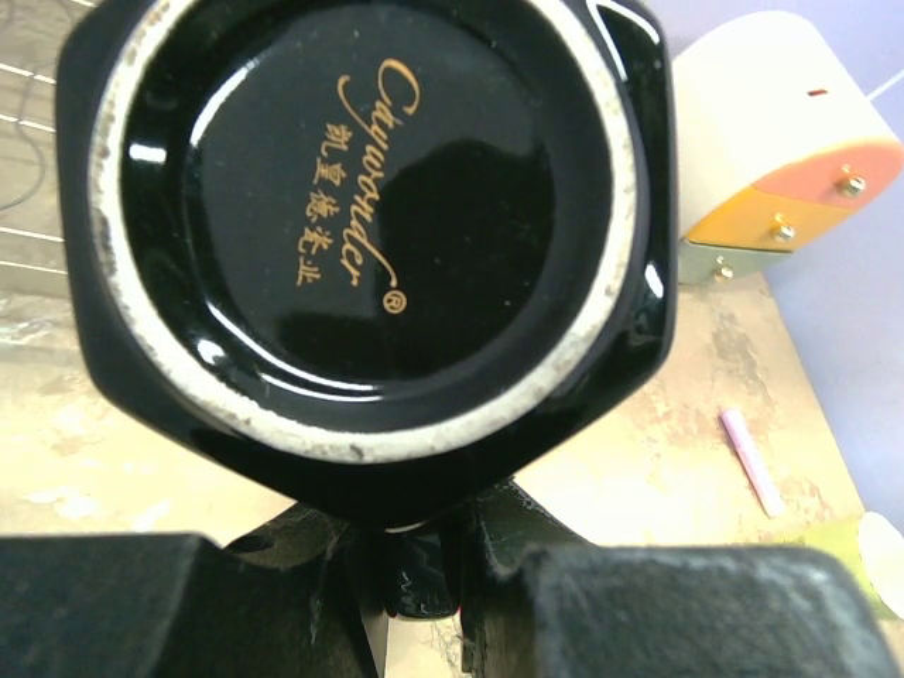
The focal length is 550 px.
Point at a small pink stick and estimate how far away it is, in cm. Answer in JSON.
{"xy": [732, 420], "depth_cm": 60.1}
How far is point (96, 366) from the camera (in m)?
0.069
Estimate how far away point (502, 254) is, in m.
0.077
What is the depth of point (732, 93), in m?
0.521
